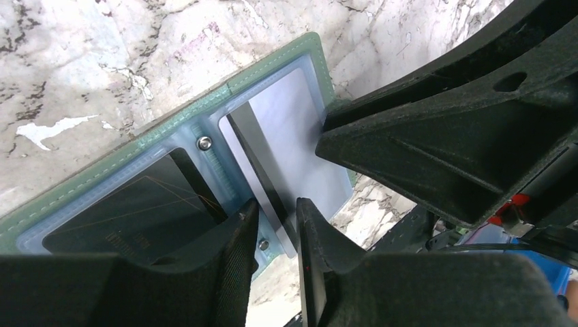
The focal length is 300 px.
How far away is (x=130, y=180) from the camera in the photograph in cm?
10.5

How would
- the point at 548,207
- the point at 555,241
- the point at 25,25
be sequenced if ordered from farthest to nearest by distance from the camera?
the point at 555,241, the point at 548,207, the point at 25,25

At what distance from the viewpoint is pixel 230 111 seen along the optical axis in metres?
0.12

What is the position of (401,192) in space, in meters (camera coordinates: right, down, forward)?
(0.051, 0.012, 0.138)

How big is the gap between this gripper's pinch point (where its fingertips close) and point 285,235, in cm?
2.4

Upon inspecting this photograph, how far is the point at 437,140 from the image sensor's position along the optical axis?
0.12 metres

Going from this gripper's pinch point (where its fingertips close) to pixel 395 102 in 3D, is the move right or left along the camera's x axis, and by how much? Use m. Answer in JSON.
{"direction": "right", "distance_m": 0.058}

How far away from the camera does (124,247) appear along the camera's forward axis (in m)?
0.11

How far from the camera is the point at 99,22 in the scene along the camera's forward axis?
3.68 inches

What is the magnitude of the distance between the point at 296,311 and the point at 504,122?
17.8cm

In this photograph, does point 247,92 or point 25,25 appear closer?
point 25,25

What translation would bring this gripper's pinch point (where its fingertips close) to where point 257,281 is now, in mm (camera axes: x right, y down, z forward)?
(-14, 50, 28)

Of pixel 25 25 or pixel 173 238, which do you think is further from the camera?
pixel 173 238

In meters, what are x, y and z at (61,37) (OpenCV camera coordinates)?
(-0.070, -0.039, 0.089)

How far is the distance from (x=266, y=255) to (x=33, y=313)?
0.14 meters

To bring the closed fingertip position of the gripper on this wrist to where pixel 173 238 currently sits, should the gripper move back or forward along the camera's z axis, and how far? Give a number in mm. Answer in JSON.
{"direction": "back", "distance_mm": 28}

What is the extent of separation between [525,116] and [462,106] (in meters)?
0.02

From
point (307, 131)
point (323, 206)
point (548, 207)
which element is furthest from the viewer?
point (323, 206)

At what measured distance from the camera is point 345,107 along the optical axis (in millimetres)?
156

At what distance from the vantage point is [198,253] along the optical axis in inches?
3.06

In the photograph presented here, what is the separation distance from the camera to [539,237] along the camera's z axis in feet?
0.98

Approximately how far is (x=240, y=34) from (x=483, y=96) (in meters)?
0.10

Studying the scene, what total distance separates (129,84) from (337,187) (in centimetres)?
12.4

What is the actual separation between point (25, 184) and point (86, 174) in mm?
16

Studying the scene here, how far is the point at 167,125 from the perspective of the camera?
114 millimetres

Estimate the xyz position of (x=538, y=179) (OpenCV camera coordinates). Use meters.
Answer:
(0.095, 0.005, 0.113)
